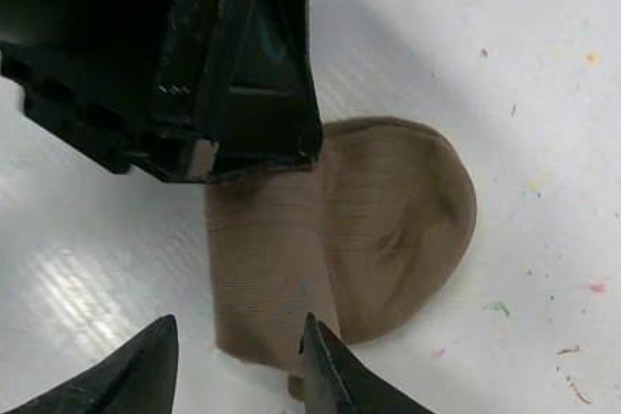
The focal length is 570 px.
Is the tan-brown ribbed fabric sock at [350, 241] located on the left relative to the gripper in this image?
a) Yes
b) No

b)

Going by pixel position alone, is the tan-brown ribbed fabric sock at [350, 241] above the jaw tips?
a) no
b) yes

b)

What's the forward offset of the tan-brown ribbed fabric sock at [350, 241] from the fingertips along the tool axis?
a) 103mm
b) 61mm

b)

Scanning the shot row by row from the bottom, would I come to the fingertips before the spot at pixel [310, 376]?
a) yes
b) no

b)

